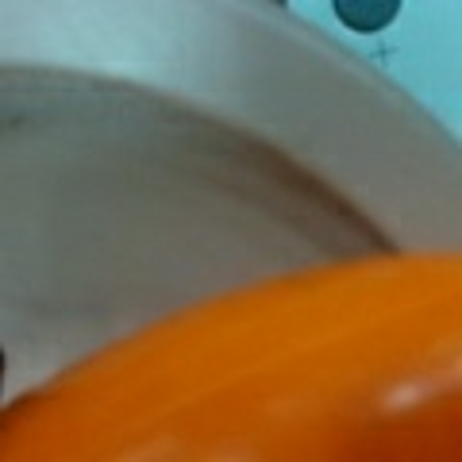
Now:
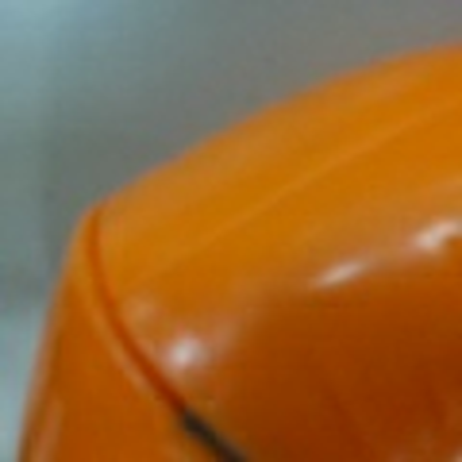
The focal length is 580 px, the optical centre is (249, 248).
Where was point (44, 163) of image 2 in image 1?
out of view
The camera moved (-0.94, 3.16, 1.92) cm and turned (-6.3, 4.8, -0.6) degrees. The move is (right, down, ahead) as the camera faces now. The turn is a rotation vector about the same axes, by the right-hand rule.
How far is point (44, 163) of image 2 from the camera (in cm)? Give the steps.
Match in image 1: out of view, so can't triangulate
Estimated depth ≈ 6.3 cm
